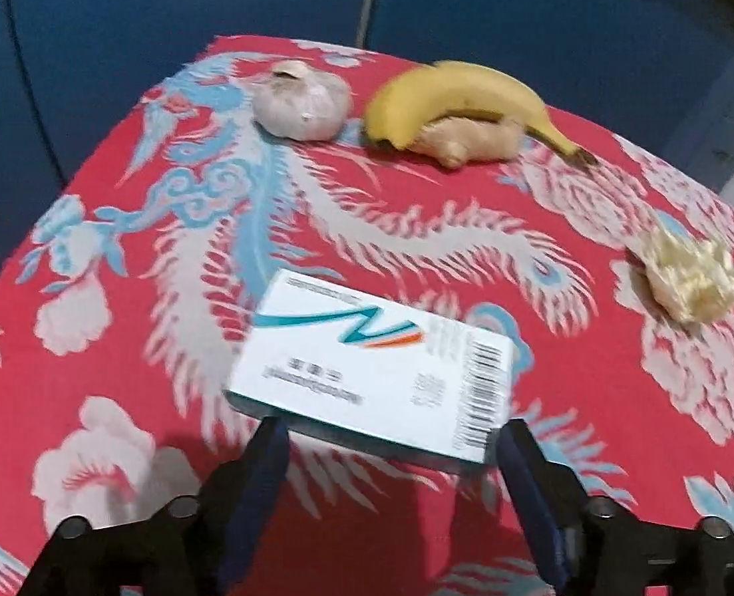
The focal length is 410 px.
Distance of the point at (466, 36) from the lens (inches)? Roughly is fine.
About 16in
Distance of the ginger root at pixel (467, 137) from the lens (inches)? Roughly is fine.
About 8in
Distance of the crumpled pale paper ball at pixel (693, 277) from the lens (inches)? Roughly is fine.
About 7in
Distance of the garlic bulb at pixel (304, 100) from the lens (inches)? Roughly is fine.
About 8in
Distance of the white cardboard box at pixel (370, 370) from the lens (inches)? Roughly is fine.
About 5in
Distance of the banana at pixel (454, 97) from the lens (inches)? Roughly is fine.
About 9in
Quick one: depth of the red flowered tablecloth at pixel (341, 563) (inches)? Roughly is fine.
About 4in
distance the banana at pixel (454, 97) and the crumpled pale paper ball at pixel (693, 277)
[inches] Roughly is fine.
About 7in
